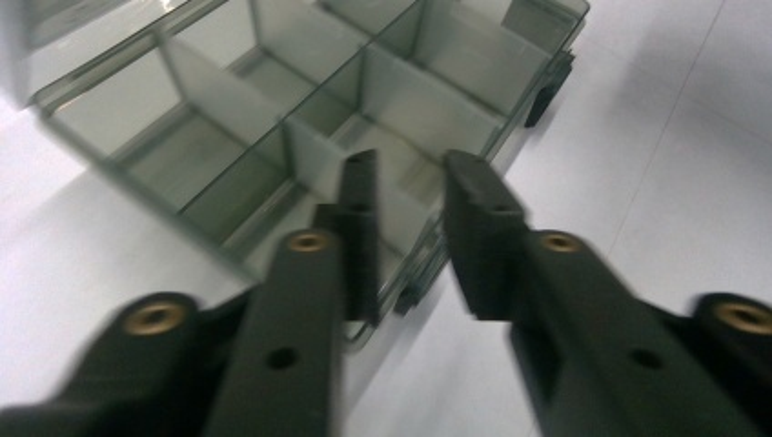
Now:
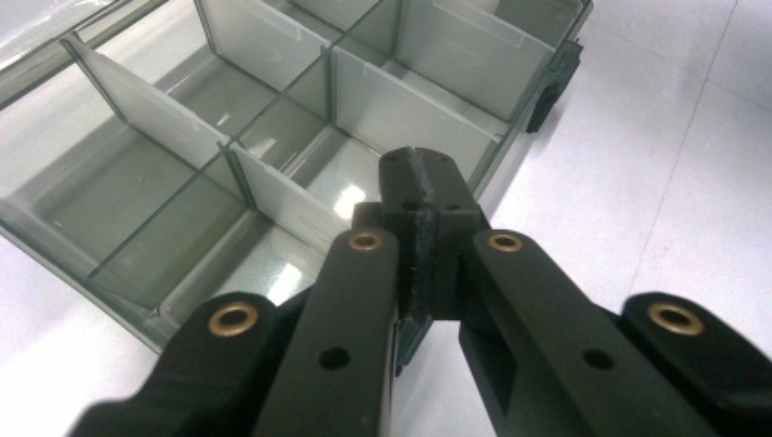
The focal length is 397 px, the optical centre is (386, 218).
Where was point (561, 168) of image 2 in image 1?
[552, 160]
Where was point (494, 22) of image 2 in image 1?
[501, 32]
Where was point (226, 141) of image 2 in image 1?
[285, 114]
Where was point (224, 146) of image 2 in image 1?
[282, 119]
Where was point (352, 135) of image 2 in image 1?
[375, 122]
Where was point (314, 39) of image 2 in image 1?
[352, 37]
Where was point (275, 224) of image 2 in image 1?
[309, 192]
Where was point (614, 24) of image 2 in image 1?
[604, 39]
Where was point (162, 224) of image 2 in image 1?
[231, 179]
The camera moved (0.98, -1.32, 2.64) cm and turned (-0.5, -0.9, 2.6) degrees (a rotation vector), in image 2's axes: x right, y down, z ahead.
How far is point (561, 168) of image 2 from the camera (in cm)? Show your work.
In image 1: (552, 160)
Lens distortion: small
Without the rotation = (552, 160) rotated by (0.5, 0.9, -2.6) degrees = (557, 148)
Parallax in y = 148 - 168 = -20 px
Pixels from centre = 148 - 218 = -70 px
Depth = (focal length × move down - pixels from centre × move ahead) / parallax = (397 × (-1.32) - (-70) × 2.64) / (-20) = (-524.04 - (-184.8)) / (-20) = -339.24 / (-20) = 17.0 cm
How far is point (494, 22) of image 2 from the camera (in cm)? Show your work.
In image 1: (501, 32)
Lens distortion: small
Without the rotation = (501, 32) rotated by (0.5, 0.9, -2.6) degrees = (500, 22)
Parallax in x = 500 - 494 = 6 px, too small to triangulate
Depth ≈ 14.2 cm
